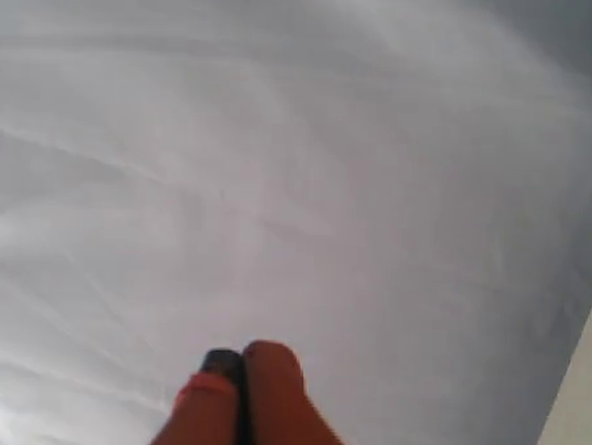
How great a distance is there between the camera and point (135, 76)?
686 mm

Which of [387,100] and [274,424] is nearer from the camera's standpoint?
[274,424]

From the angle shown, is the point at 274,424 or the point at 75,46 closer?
the point at 274,424

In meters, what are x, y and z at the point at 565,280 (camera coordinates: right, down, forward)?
(0.284, 0.061, 0.713)

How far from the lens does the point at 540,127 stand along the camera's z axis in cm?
70.0

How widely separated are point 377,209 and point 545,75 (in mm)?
219

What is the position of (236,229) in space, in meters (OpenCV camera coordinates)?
(-0.065, 0.007, 0.704)

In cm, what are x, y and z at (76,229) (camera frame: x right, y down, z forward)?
(-24.1, 0.7, 69.8)

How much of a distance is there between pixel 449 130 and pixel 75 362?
1.578 ft

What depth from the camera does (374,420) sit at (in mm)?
730

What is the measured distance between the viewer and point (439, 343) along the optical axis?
72.0cm

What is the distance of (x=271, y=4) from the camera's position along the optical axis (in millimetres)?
684

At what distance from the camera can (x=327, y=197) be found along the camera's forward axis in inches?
27.72

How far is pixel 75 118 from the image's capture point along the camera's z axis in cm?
68.8

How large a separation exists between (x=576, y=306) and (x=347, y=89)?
0.335 metres

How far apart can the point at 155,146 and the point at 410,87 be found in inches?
10.98

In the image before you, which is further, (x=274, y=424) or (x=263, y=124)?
(x=263, y=124)

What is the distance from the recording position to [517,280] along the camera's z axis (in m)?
0.714

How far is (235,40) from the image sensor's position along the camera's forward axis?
2.251 feet

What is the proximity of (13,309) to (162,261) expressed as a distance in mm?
175

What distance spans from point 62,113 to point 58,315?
0.223 meters
